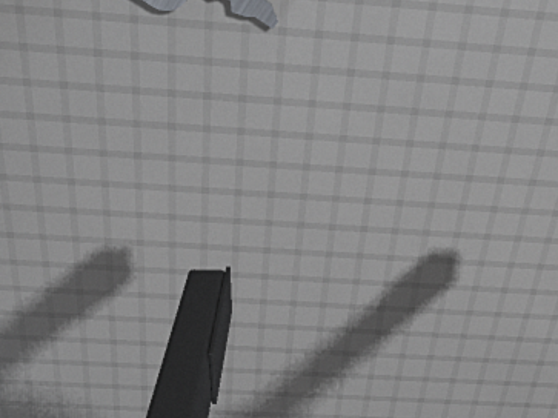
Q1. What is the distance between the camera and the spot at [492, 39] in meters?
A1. ~0.135 meters.

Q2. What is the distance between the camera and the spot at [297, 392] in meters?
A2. ~0.184 meters.

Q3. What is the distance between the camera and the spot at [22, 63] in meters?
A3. ~0.139 meters.

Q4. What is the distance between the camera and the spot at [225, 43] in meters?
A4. ~0.136 meters.

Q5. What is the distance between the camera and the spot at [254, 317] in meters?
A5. ~0.171 meters.

